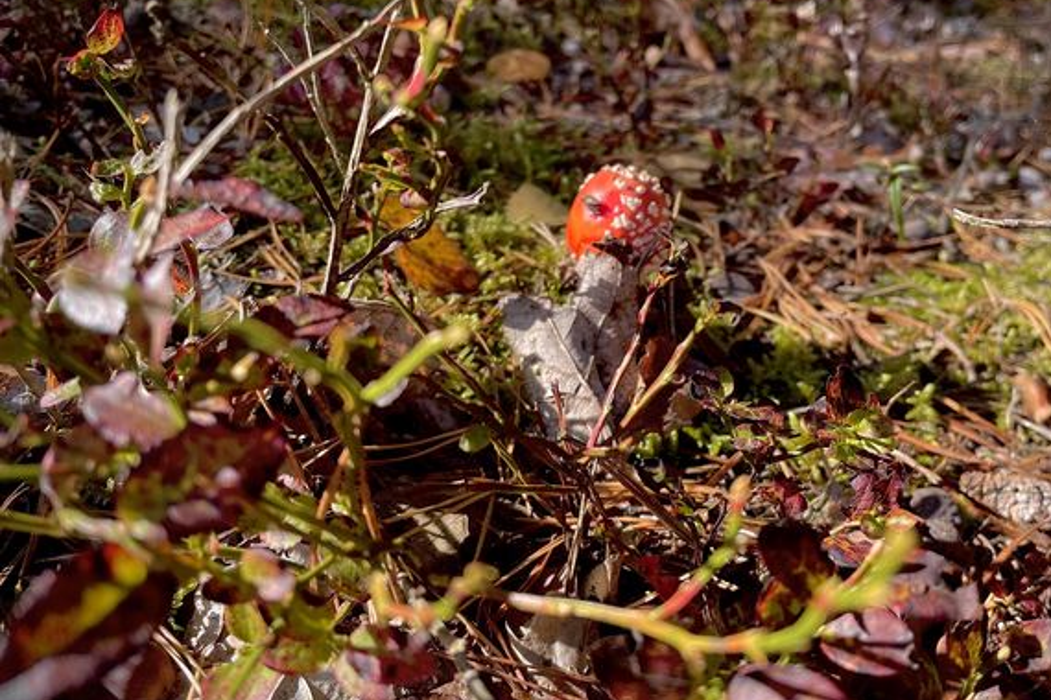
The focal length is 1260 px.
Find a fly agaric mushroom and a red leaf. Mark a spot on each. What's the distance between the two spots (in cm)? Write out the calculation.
Fly agaric mushroom: at (596, 308), depth: about 33.7 cm
Red leaf: at (203, 478), depth: about 20.2 cm
Gap in the image plane: about 7.0 cm
Depth gap = 33.7 - 20.2 = 13.5 cm
Total distance = sqrt(gap in the image plane^2 + depth gap^2) = sqrt(7.0^2 + 13.5^2) = 15.2 cm
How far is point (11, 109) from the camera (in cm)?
41.7
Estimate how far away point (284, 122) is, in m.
0.45
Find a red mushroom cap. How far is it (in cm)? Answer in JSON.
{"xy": [618, 210], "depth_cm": 35.9}
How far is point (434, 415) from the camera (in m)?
0.32
